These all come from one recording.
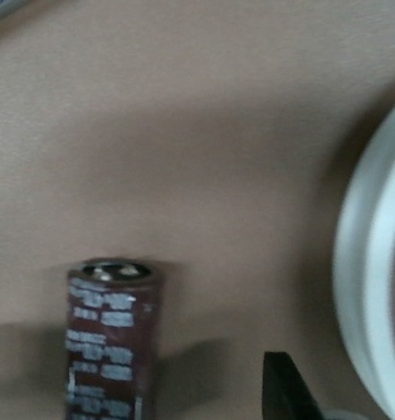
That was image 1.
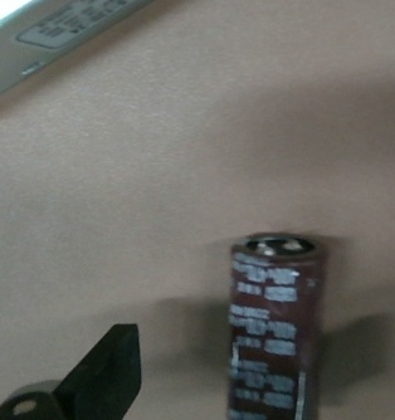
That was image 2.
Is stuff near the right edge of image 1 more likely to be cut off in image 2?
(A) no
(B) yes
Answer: (B)
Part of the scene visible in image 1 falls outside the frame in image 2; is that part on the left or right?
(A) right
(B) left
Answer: (A)
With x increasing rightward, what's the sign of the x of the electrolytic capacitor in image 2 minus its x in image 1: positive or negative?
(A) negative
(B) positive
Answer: (B)
